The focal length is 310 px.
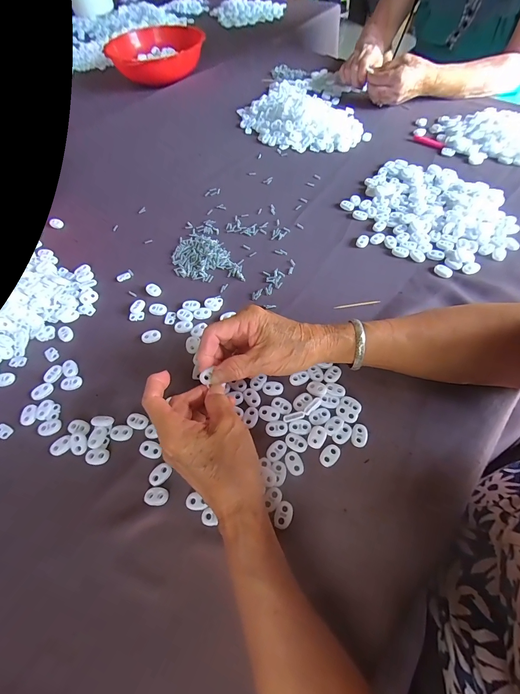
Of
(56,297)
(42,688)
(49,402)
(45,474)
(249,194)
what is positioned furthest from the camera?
(249,194)

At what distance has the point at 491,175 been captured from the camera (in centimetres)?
53.0

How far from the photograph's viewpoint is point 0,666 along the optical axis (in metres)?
0.24

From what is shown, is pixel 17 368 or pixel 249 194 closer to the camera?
pixel 17 368

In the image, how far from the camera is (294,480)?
0.29 m

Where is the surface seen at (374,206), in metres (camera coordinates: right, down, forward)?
(0.179, -0.219, 0.480)

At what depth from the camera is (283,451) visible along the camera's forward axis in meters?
0.30

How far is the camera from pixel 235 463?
9.30 inches

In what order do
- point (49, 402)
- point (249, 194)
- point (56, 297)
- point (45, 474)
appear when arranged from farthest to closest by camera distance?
point (249, 194)
point (56, 297)
point (49, 402)
point (45, 474)

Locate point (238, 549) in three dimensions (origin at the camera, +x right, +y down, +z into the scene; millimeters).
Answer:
(-15, 142, 215)

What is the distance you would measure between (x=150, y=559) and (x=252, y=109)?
0.79 m

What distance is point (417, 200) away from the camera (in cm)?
48.0

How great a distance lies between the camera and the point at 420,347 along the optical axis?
305 mm

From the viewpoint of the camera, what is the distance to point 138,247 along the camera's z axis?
465 mm

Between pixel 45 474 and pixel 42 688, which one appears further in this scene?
pixel 45 474

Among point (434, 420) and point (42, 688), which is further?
point (434, 420)

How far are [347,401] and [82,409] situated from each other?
28.7cm

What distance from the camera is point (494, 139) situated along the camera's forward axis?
0.54 m

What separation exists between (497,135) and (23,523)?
87.2 centimetres

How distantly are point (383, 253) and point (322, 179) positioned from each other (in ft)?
0.63

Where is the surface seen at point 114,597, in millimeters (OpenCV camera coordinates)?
(-121, 210, 257)

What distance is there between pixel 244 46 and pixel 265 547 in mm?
1217

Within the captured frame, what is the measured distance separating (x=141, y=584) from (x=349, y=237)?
47.9cm
